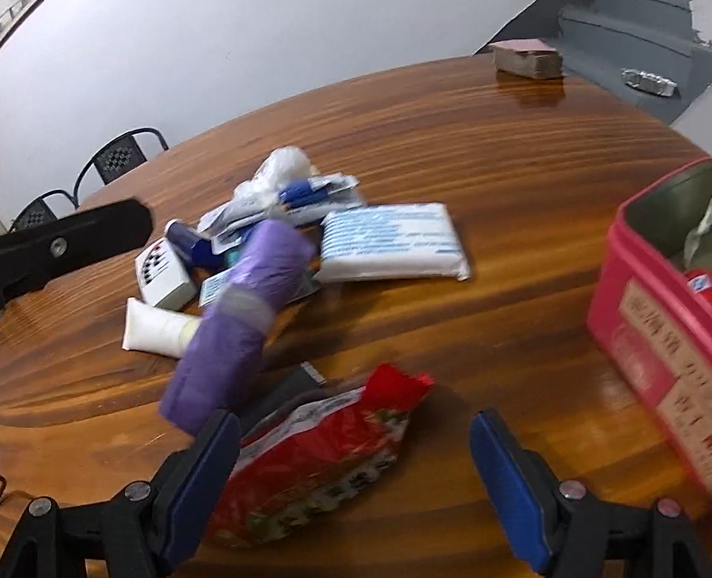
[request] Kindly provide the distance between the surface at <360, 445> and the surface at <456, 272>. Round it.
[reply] Approx. 10 centimetres.
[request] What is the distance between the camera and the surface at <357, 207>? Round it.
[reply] Approx. 23 centimetres.
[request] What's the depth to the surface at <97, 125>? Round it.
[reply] Approx. 155 centimetres.
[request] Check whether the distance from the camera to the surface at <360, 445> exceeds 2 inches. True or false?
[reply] True.
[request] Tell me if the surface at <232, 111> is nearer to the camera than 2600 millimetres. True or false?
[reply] True.
